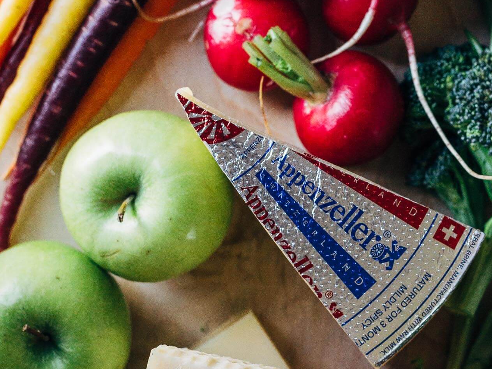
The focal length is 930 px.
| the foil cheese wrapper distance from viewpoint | 36 cm |
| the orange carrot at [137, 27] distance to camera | 43 cm |
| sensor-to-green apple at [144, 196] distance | 38 cm |
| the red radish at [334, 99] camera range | 40 cm |
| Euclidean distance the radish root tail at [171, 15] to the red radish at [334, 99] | 9 cm |
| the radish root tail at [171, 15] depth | 43 cm |
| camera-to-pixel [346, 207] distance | 36 cm |
